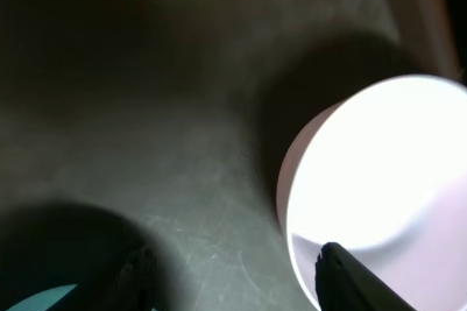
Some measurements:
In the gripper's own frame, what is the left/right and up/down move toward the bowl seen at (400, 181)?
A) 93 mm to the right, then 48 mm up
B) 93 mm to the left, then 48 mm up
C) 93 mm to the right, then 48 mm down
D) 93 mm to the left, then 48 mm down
C
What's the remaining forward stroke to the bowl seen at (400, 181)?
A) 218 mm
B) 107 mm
B
